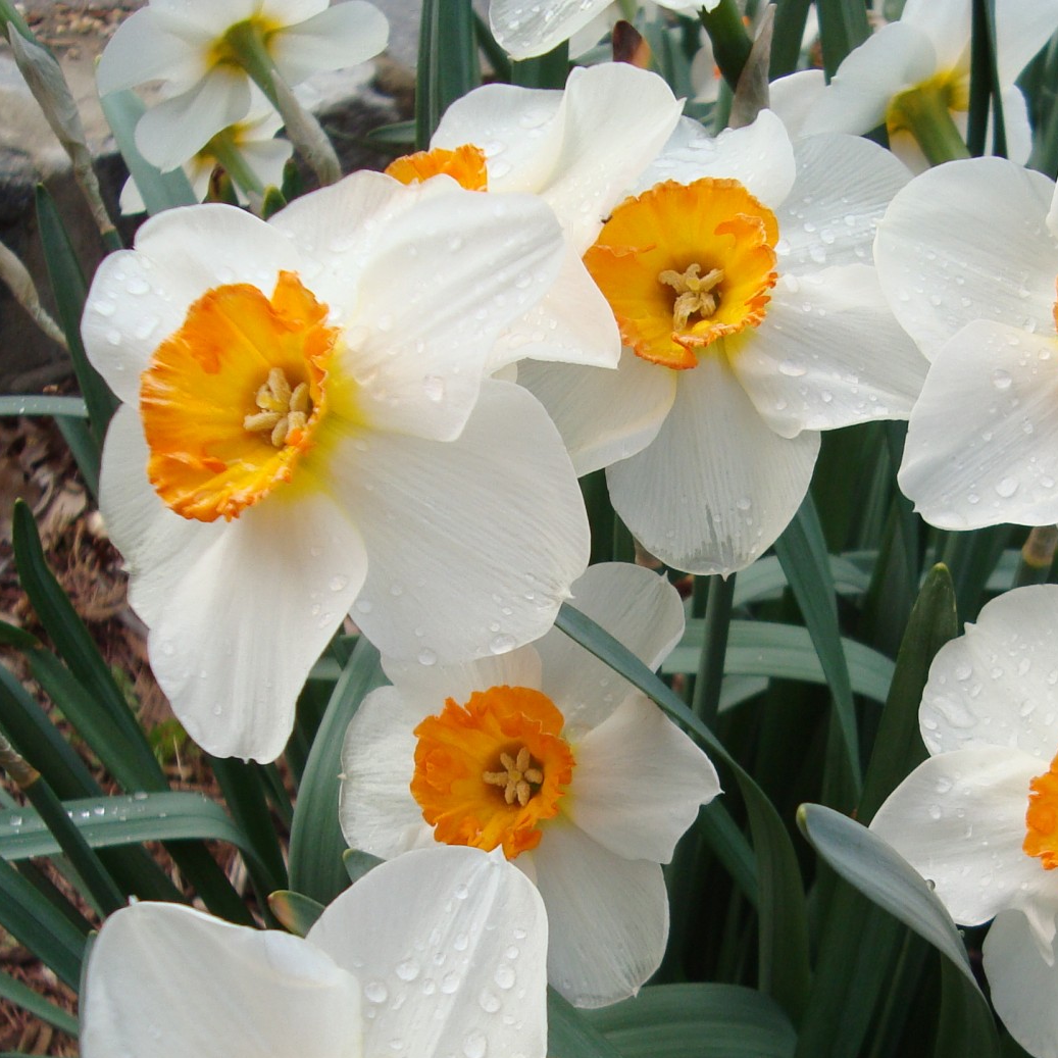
Prompt: Give your best guess for how wide the white daffodil petal @ (230, 598) is. Give it in centimeters.
Response: approx. 3.3 centimeters

Prompt: what length is the white daffodil petal @ (230, 598)
Give it in centimeters.
Response: approx. 5.0 centimeters

Prompt: How far off is the flower stem @ (285, 100) from the white daffodil petal @ (230, 598), in centimeters?
Response: approx. 14.3 centimeters

